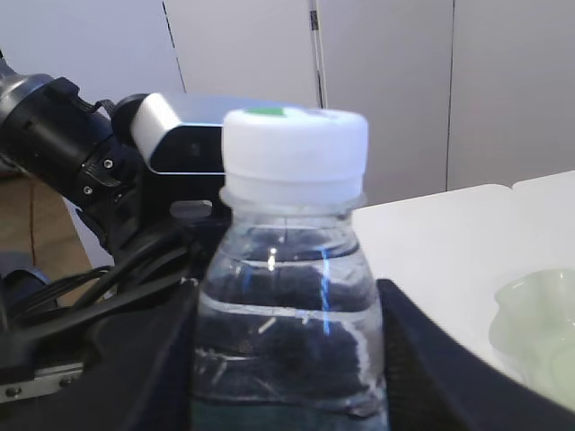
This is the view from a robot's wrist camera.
Which is at less depth: the surface at column 538, row 77 or the surface at column 403, row 281? Answer: the surface at column 403, row 281
Less than 60 centimeters between the lens and the surface at column 51, row 153? (yes/no) Answer: yes
what depth is the surface at column 125, row 384 at Answer: 7.1 centimeters
The surface at column 137, row 51 — depth? Answer: 121.0 centimeters
Taking depth into account, what's the distance between the surface at column 403, row 281 and the surface at column 137, row 51? Answer: 97.2 centimeters
I need to know which is nearer the camera, the surface at column 50, row 233 or the surface at column 129, row 90. Answer: the surface at column 129, row 90
